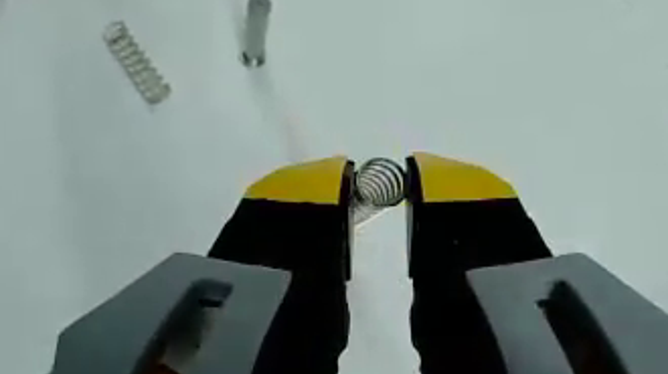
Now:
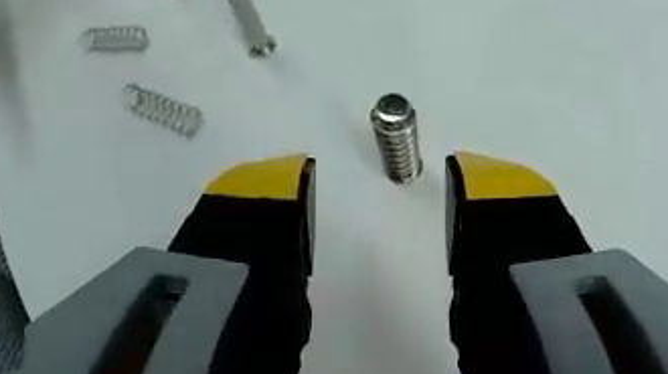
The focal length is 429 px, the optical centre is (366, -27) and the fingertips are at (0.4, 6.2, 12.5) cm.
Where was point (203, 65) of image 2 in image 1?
[192, 36]
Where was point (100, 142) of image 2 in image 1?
[65, 56]
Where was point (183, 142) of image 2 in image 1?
[143, 106]
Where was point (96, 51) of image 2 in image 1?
out of view
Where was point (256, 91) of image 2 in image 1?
[228, 97]
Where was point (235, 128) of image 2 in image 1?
[196, 123]
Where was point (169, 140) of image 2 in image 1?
[130, 96]
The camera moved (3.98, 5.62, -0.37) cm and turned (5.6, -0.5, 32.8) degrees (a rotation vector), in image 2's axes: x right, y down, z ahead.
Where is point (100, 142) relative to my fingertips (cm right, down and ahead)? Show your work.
Same point in image 1: (65, 56)
Lens distortion: too large to triangulate
Estimated depth ≈ 19.9 cm
Right of the camera ≈ -15.4 cm
Down from the camera ≈ 9.8 cm
Offset = (right, down, depth) - fingertips = (-15.4, 9.8, 19.9) - (0.4, 6.2, 12.5) = (-15.8, 3.6, 7.4) cm
Between the fingers? no
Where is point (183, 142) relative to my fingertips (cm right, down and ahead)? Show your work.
Same point in image 1: (143, 106)
Lens distortion: too large to triangulate
Estimated depth ≈ 19.8 cm
Right of the camera ≈ -9.6 cm
Down from the camera ≈ 8.9 cm
Offset = (right, down, depth) - fingertips = (-9.6, 8.9, 19.8) - (0.4, 6.2, 12.5) = (-10.0, 2.7, 7.3) cm
Between the fingers? no
